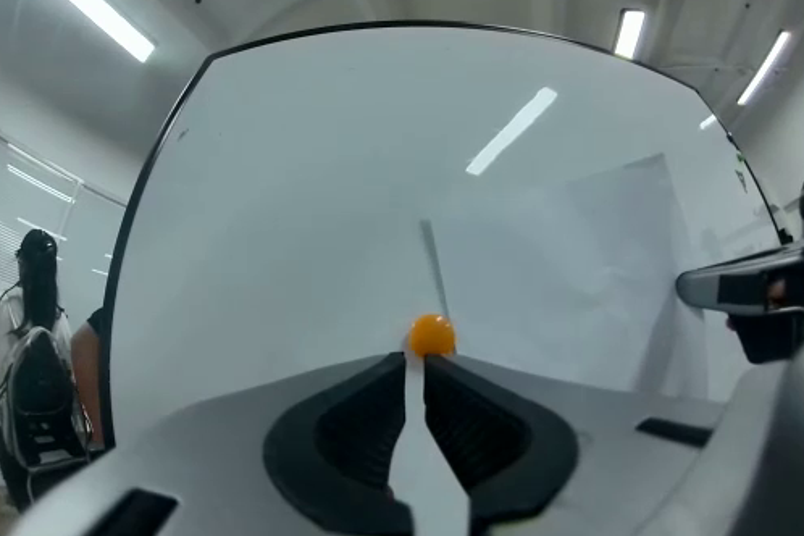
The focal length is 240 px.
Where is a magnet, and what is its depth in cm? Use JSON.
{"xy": [431, 336], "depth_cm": 14.4}
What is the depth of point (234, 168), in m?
0.205
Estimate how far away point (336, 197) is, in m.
0.194
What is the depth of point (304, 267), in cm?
17.0
